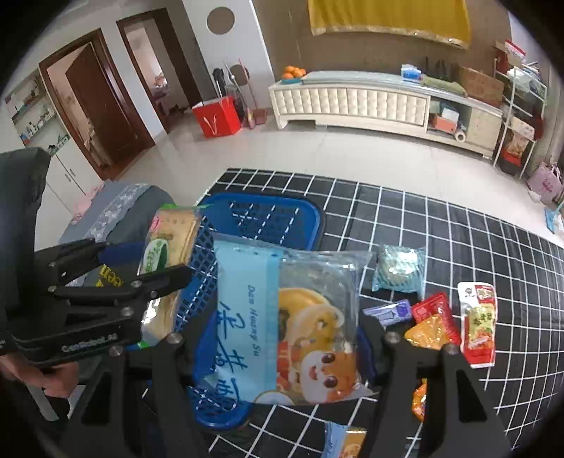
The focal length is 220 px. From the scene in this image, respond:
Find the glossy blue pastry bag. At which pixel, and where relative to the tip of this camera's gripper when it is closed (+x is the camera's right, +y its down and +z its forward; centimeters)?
[285,317], offset (0.0, -0.3, -3.9)

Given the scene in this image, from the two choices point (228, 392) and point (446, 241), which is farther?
point (446, 241)

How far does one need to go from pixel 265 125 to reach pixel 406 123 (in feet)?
3.910

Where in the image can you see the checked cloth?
(475, 246)

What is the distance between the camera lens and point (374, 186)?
418 mm

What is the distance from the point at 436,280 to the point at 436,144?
4.691 ft

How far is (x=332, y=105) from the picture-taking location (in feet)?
4.193

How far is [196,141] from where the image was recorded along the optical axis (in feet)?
6.288

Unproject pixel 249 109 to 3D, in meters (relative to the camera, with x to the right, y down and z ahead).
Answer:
(-0.319, -1.237, 1.758)

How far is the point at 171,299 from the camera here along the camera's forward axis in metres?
0.142

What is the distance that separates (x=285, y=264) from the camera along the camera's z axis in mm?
98

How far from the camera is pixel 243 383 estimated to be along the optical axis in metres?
0.081

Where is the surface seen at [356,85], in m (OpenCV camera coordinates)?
(0.479, -1.001, 1.081)

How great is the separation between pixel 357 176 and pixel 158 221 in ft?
3.619

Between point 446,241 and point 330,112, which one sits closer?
point 446,241

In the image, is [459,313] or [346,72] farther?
[346,72]

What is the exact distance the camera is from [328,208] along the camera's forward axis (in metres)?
0.407

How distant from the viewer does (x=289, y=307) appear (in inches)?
3.58

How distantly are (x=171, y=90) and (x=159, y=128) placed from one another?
1.243m
